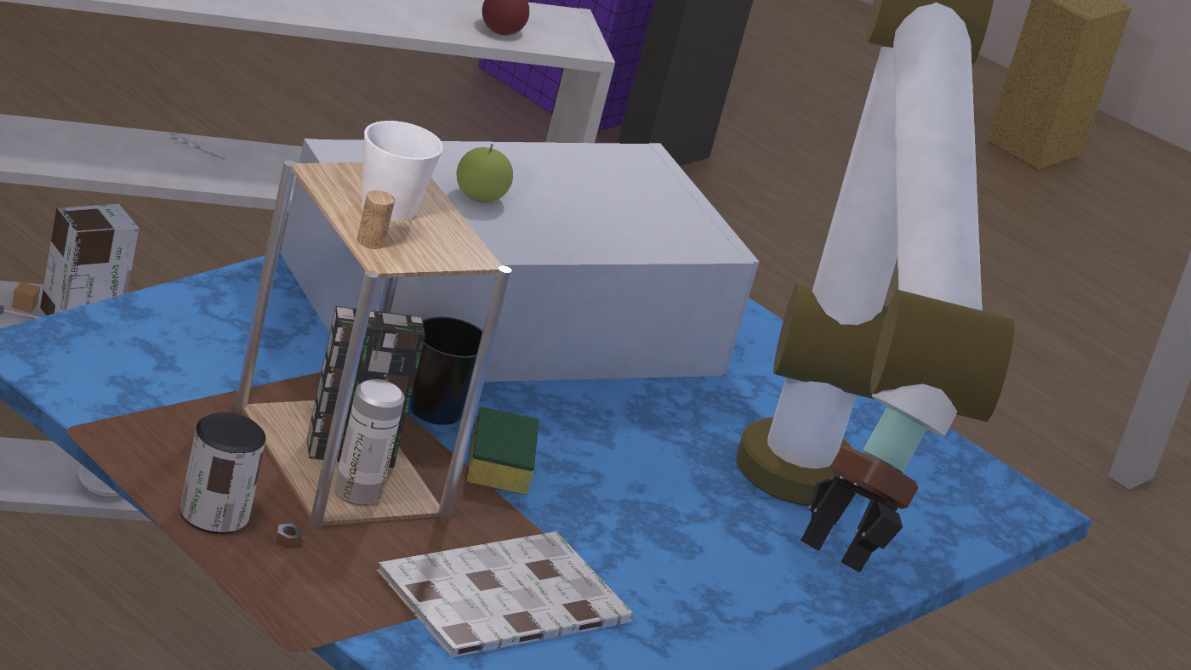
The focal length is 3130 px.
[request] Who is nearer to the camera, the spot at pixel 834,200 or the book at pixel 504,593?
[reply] It's the book at pixel 504,593.
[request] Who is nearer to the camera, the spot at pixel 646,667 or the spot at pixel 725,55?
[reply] It's the spot at pixel 646,667.
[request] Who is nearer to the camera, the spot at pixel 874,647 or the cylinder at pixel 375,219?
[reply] It's the cylinder at pixel 375,219.
